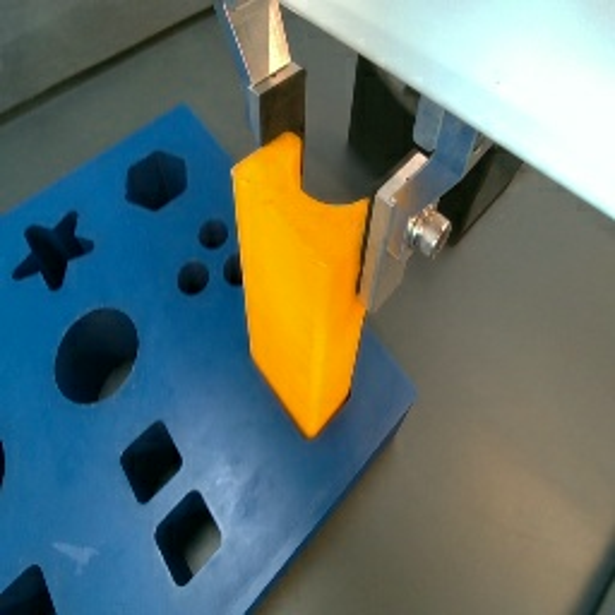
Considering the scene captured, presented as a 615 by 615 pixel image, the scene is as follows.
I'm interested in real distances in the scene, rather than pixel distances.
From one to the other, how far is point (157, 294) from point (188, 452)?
0.07 meters

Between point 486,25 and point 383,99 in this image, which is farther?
point 383,99

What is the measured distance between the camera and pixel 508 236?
0.992ft

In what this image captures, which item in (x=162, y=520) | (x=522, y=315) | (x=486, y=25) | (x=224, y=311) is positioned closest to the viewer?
(x=486, y=25)

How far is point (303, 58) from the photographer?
0.39 m

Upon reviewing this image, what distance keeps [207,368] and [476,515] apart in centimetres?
16.7

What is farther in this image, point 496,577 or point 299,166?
point 496,577

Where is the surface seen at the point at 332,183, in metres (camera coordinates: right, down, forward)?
(0.028, -0.081, 0.320)

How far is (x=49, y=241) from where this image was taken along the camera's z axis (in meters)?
0.24

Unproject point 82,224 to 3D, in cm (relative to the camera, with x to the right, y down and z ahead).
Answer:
(-13.6, -4.0, 23.3)

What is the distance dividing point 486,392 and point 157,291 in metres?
0.21

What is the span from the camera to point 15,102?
13.36 inches

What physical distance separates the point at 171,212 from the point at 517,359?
9.61 inches

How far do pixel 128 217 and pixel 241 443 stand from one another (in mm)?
133

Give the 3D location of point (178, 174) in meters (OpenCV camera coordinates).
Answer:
(-0.087, -0.073, 0.270)

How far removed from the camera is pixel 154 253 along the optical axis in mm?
225

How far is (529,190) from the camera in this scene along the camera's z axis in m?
0.32

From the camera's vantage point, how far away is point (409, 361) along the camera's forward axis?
256mm

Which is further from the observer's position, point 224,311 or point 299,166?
point 224,311

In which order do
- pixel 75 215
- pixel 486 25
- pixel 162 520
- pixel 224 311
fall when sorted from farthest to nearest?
pixel 75 215, pixel 224 311, pixel 162 520, pixel 486 25

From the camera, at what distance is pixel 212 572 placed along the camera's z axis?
0.524ft

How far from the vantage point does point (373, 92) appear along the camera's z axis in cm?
29.2

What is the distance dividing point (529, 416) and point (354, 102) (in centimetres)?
22.2
